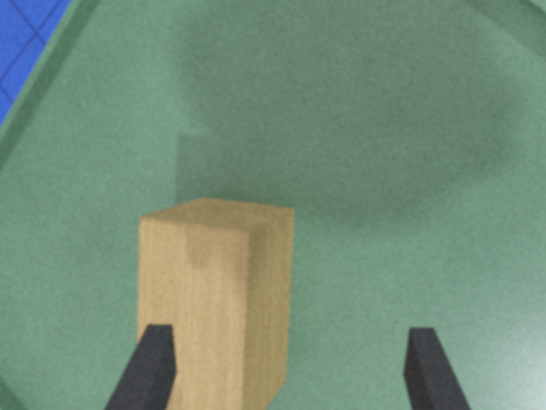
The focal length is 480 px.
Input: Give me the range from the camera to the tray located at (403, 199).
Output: 5.8 inches
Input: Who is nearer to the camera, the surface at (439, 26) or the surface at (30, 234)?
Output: the surface at (439, 26)
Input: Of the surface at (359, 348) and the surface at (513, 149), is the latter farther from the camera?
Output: no
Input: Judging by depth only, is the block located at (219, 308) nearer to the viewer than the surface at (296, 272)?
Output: yes
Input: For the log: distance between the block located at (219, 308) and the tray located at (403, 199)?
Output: 2.5 inches
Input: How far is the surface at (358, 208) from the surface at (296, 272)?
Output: 1.2 inches
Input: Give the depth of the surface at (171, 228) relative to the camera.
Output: 5.4 inches
